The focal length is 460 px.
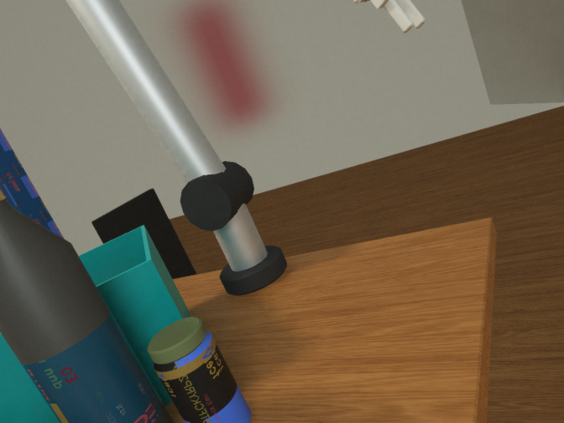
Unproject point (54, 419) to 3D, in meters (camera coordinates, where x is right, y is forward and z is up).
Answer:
(-0.254, 0.520, -0.233)

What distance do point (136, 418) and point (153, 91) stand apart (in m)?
0.47

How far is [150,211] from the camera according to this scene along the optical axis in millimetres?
2855

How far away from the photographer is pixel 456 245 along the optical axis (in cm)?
63.6

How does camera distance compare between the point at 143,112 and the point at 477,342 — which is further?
the point at 143,112

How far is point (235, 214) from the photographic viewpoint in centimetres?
75.8

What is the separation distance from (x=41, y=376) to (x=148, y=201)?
252.7 cm

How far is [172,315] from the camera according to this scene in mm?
547

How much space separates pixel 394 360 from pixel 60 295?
324mm

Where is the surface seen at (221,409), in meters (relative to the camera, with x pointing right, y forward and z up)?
(-0.057, 0.433, -0.186)

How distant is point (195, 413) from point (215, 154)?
440 mm

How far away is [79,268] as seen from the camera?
43.7cm

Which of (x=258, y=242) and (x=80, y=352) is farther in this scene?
(x=258, y=242)

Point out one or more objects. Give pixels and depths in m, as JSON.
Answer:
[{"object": "bottle", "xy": [55, 318], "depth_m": 0.408}, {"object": "jar", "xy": [196, 374], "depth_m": 0.420}]

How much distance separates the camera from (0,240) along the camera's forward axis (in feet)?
1.31

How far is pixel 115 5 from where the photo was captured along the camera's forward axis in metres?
0.70

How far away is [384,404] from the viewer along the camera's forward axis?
41.3 centimetres
